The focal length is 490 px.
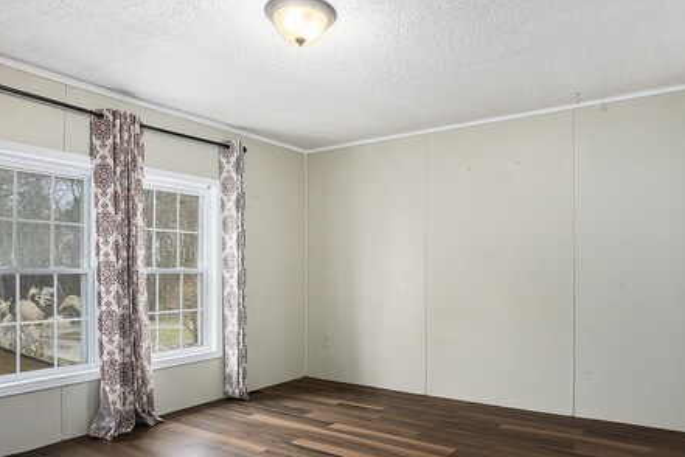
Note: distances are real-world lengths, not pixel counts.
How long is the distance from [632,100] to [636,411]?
2435mm

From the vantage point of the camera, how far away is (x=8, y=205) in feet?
11.5

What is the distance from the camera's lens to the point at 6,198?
3515mm

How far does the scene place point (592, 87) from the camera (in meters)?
3.65

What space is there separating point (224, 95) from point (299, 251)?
81.2 inches

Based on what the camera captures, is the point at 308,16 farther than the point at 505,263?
No

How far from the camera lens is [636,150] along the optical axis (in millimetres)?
3693

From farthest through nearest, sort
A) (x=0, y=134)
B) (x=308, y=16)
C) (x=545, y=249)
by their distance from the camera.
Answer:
1. (x=545, y=249)
2. (x=0, y=134)
3. (x=308, y=16)

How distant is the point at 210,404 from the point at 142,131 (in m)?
2.45

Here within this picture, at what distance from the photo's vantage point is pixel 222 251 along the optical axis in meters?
4.71

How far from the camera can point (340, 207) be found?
544cm

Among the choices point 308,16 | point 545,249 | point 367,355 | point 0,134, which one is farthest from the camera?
point 367,355

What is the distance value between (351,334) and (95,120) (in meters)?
3.06

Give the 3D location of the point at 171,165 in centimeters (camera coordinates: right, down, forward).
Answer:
(-146, -53, 442)

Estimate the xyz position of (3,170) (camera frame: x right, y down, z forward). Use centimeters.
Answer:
(-225, -37, 352)

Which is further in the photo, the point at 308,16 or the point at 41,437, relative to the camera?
the point at 41,437

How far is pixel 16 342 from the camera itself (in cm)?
348

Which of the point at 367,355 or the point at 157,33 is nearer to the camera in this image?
the point at 157,33

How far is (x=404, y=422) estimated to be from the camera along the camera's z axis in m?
3.81

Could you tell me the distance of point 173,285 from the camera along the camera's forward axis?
4515 mm

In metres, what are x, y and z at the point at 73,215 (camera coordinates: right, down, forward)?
(-1.99, -0.08, 3.84)

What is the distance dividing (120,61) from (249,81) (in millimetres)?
833

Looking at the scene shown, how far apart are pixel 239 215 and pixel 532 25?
3.01 meters
